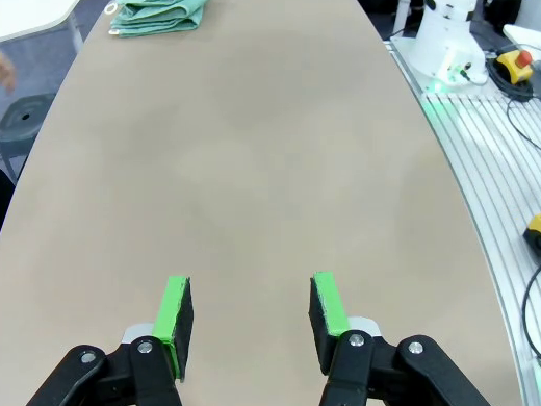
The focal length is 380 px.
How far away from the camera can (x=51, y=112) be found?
53.6 centimetres

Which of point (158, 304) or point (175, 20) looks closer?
point (158, 304)

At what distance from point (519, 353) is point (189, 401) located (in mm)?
476

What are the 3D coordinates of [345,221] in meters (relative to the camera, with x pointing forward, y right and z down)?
(0.423, 0.086, 0.021)

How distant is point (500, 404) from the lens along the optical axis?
29.3cm

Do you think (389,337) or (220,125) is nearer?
(389,337)

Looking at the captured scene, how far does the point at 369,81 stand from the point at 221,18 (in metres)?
0.341

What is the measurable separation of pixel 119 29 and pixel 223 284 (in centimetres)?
58.8

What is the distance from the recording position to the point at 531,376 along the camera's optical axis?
1.401 feet

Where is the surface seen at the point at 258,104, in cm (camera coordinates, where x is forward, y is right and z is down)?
(53.9, -1.7, -14.3)

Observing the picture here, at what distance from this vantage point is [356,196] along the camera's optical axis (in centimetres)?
44.4

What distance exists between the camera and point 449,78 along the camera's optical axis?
783mm

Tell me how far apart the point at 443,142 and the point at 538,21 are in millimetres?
2507

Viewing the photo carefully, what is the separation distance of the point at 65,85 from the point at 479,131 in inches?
32.76

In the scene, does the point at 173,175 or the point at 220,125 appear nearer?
the point at 173,175

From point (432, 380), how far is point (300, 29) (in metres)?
0.702

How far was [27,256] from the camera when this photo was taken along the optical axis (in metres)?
0.384

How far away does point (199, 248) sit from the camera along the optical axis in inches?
15.72

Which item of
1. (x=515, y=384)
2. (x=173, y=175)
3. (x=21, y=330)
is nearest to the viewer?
(x=515, y=384)

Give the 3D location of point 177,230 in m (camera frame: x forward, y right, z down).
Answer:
(0.413, -0.104, 0.031)

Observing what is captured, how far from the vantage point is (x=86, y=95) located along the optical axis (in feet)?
1.839

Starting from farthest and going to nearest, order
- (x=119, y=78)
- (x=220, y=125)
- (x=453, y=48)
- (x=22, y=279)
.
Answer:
(x=453, y=48) → (x=119, y=78) → (x=220, y=125) → (x=22, y=279)

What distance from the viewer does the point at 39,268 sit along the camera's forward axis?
37.6 cm
